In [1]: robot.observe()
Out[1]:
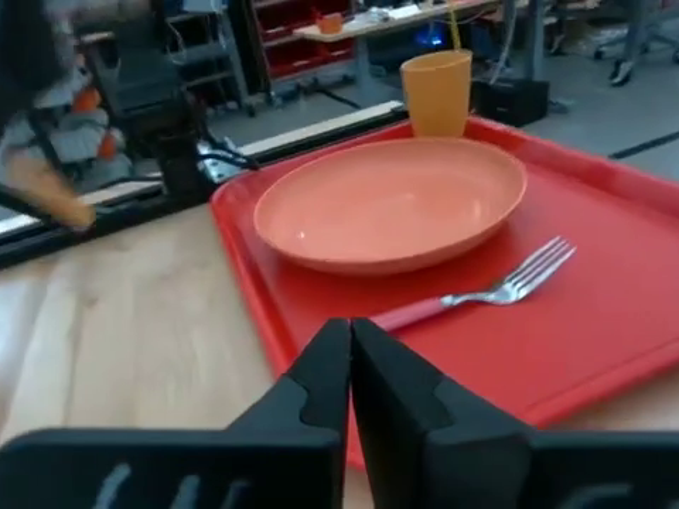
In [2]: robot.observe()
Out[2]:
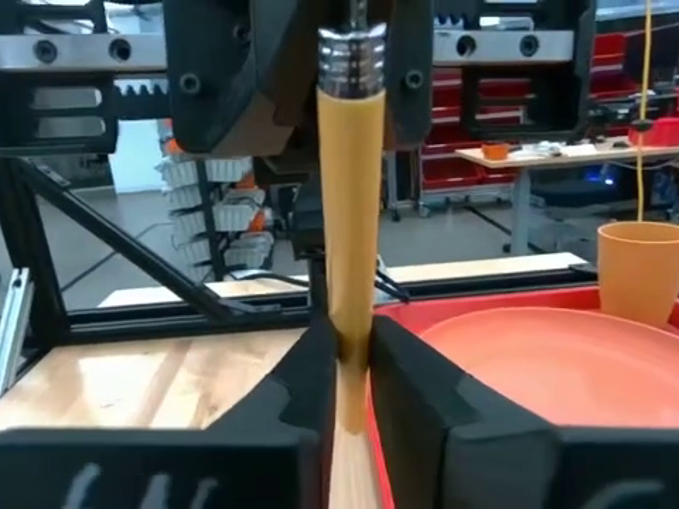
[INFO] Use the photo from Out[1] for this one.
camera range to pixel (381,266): 0.345 metres.
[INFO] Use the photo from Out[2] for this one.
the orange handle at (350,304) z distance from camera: 0.092 metres.
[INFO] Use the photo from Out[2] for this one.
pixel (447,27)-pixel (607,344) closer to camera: Pixel (447,27).
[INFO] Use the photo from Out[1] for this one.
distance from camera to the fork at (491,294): 0.334 metres.
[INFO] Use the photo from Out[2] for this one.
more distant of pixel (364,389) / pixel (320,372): Pixel (364,389).
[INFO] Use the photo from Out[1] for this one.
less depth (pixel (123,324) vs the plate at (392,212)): Pixel (123,324).
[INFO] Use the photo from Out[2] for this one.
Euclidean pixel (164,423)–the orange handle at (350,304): 0.363 metres.
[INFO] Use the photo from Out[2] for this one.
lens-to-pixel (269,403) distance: 0.064 metres.
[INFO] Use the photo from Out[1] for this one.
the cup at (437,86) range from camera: 0.525 metres.
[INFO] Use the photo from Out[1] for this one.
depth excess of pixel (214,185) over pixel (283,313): 0.214 metres.
